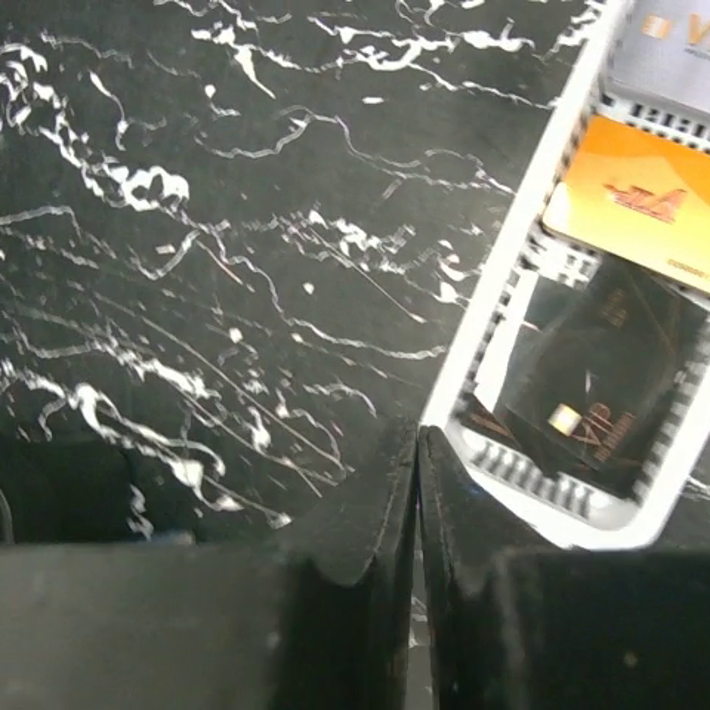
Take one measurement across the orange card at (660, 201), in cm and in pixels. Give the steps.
Actual span: about 5.4 cm
Edges: (636, 263), (681, 147)
Apparent span = sqrt((681 - 636)^2 + (263 - 147)^2) = 124 px
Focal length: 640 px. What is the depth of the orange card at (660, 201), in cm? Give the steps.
Depth = focal length * actual span / apparent span = 640 * 5.4 / 124 = 27.9 cm
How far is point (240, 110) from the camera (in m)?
0.347
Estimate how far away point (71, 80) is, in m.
0.372
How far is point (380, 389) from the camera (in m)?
0.327
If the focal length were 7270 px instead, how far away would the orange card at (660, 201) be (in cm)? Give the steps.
Depth = focal length * actual span / apparent span = 7270 * 5.4 / 124 = 316.6 cm
